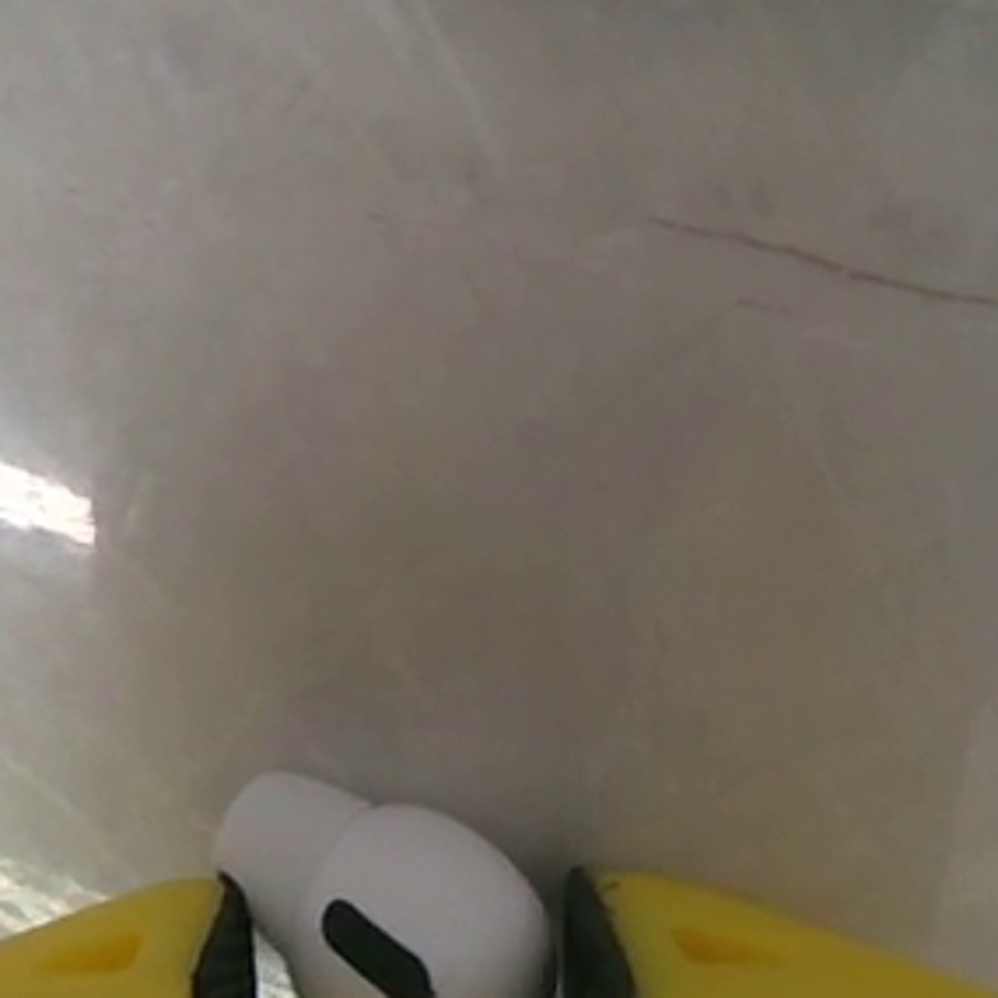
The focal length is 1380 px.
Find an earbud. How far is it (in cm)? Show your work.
Location: (407, 929)
Endpoints: (290, 973), (522, 882)
Apparent span = √((522 - 290)² + (973 - 882)²) = 249 px
Physical span ≈ 1.6 cm
Depth = focal length · physical span / apparent span = 1380 · 1.6 / 249 = 8.9 cm
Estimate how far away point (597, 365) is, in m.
0.076
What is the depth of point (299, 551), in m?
0.084
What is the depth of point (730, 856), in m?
0.088
